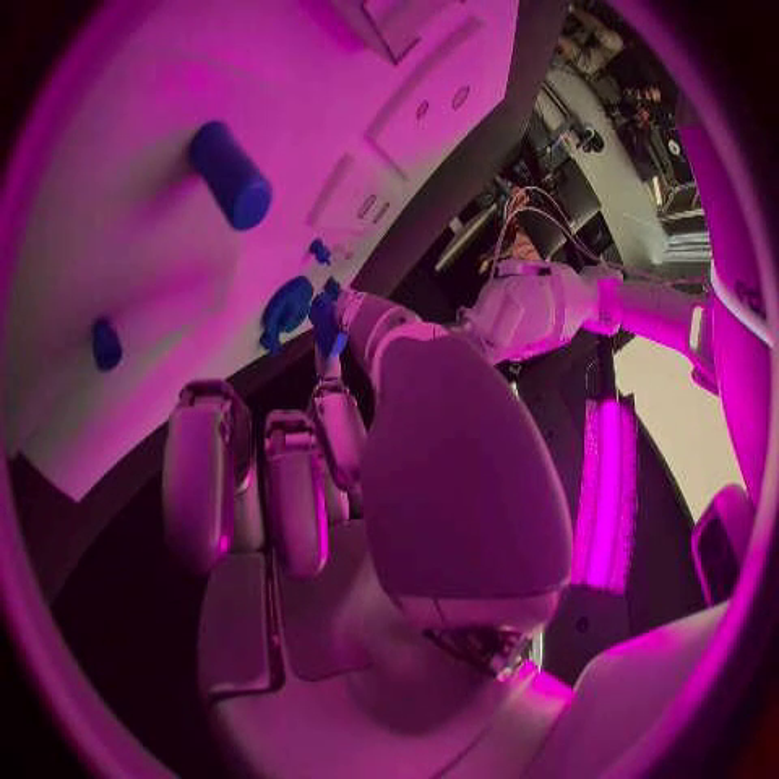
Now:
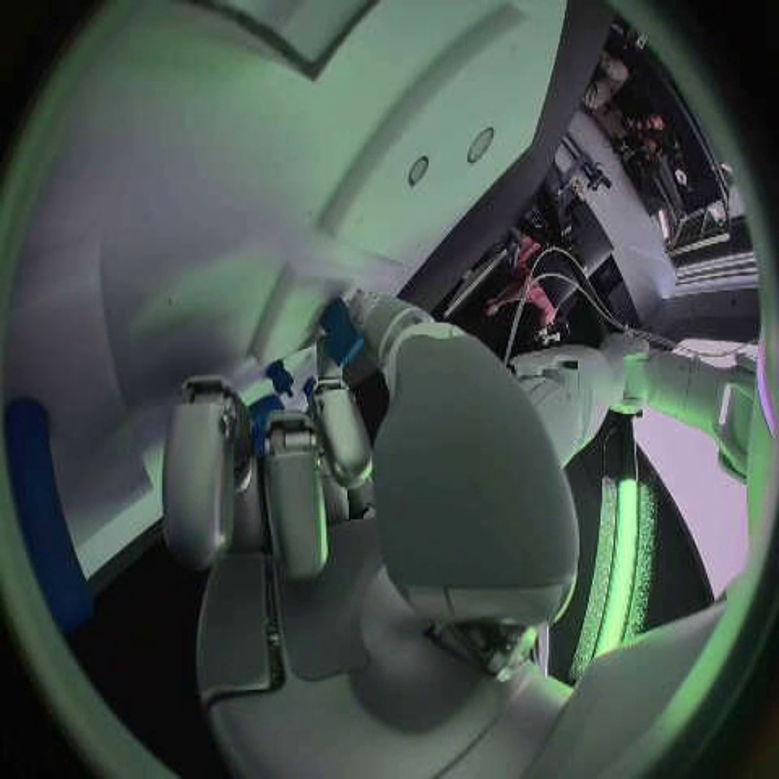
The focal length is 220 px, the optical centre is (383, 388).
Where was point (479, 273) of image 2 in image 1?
[470, 226]
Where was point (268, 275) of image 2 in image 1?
[336, 157]
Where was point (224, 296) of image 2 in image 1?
[313, 160]
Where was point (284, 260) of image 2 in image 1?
[345, 151]
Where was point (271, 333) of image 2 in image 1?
[328, 201]
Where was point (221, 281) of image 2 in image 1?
[316, 149]
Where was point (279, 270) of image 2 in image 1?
[341, 157]
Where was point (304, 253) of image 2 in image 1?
[355, 151]
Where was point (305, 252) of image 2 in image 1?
[356, 150]
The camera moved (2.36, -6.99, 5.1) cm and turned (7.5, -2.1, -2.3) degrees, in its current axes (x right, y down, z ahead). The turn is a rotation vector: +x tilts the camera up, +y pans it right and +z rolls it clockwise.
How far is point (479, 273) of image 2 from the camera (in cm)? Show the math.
In image 1: (470, 226)
Lens distortion: too large to triangulate
Estimated depth ≈ 135.3 cm
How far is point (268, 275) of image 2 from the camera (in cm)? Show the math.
In image 1: (336, 157)
Lens distortion: too large to triangulate
Estimated depth ≈ 7.5 cm
